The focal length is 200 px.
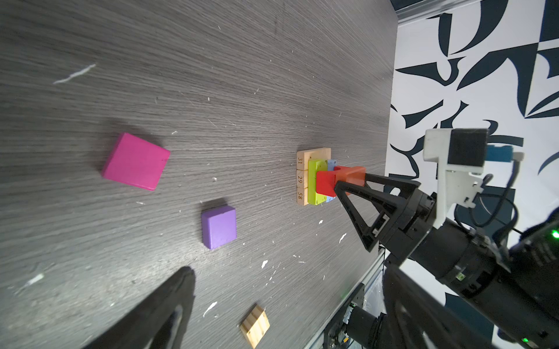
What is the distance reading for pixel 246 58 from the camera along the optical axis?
204 millimetres

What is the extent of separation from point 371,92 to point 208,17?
1.366 ft

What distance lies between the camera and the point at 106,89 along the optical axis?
12.8 cm

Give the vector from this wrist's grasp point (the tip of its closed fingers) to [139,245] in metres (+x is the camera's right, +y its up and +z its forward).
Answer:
(-0.112, -0.006, 0.055)

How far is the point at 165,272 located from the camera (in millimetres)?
165

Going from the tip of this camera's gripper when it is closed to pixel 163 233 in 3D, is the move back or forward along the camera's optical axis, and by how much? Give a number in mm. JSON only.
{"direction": "forward", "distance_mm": 67}

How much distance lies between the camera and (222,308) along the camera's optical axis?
0.696 ft

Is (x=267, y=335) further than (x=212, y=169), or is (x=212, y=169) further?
(x=267, y=335)

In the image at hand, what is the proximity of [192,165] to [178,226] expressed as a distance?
52 mm

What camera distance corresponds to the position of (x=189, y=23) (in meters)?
0.161

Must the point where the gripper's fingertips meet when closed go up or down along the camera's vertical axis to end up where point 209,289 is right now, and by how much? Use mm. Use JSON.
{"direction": "down", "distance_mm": 66}

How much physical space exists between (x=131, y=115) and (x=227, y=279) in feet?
0.567

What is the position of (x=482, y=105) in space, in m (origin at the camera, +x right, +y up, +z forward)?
(0.526, 0.154, 0.525)

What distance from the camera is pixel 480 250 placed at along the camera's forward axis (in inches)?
6.99

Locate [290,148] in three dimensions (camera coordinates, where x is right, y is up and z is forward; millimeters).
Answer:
(5, 24, 271)

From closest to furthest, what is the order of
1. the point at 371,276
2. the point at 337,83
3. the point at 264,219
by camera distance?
1. the point at 264,219
2. the point at 337,83
3. the point at 371,276

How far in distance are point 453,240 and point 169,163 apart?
0.264 m

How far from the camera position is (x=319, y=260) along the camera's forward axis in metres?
0.361

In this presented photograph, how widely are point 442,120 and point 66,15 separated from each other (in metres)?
0.754

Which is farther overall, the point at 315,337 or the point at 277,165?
the point at 315,337

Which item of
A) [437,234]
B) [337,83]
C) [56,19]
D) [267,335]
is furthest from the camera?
[337,83]

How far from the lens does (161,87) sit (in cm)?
15.1

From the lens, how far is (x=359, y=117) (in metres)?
0.440

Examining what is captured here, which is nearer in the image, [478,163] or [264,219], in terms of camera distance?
[478,163]

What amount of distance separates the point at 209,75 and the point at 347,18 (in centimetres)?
30.8

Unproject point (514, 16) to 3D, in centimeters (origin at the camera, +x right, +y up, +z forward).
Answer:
(56.2, 34.8, 47.9)

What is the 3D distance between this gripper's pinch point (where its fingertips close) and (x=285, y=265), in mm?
212
